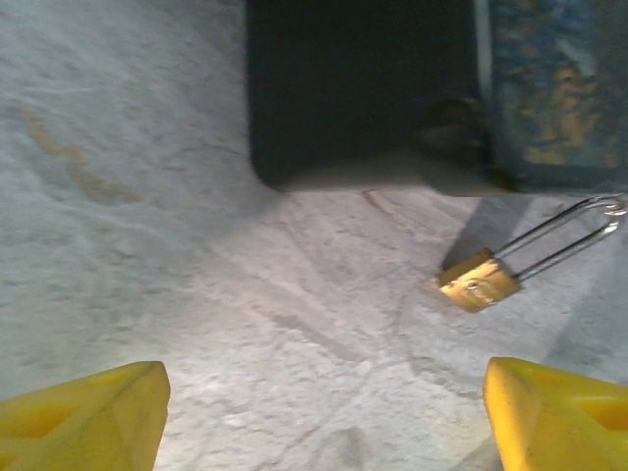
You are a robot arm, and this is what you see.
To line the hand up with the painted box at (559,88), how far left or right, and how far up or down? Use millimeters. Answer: Approximately 38 mm to the right and 67 mm up.
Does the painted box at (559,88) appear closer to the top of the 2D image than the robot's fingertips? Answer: Yes.
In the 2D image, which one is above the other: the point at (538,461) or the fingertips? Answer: The fingertips appear above the point at (538,461) in the 2D image.
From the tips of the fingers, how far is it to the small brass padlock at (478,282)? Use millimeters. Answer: It measures 96 mm.
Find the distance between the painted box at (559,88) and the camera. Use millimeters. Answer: Maybe 61 mm.
